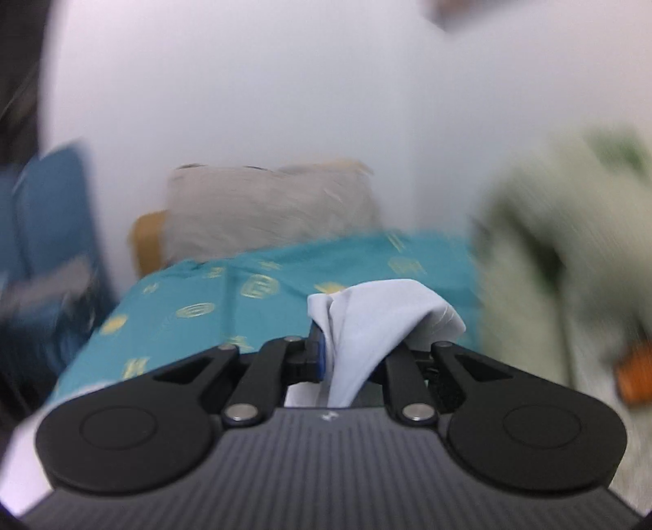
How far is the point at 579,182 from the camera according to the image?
0.492ft

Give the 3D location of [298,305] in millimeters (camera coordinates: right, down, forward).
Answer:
(-55, 90, 498)

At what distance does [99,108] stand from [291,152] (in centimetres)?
82.8

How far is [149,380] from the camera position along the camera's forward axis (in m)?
0.061

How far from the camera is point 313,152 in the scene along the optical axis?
1085mm

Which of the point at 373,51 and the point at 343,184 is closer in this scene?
the point at 343,184

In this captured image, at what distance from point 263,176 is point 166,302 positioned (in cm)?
48.7

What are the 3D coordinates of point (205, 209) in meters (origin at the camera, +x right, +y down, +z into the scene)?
(-0.379, -0.126, 0.858)

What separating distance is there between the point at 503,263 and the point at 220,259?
68.6cm

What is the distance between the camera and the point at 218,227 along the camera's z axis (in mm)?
853

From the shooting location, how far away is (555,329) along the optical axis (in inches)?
7.14

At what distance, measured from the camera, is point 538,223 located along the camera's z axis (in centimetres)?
21.4

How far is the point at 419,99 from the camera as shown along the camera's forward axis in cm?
111.7

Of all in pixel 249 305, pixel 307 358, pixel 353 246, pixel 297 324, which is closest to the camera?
pixel 307 358

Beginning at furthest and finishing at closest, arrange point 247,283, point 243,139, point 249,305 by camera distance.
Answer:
1. point 243,139
2. point 247,283
3. point 249,305

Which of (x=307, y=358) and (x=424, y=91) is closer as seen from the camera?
(x=307, y=358)

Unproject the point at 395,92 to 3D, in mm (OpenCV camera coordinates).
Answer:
(259, -644, 1097)

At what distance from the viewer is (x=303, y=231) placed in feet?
2.832

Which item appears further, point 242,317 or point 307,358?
point 242,317

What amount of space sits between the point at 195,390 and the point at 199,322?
458mm

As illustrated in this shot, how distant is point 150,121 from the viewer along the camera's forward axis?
91.3 centimetres

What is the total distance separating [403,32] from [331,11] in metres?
0.322

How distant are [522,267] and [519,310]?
37mm
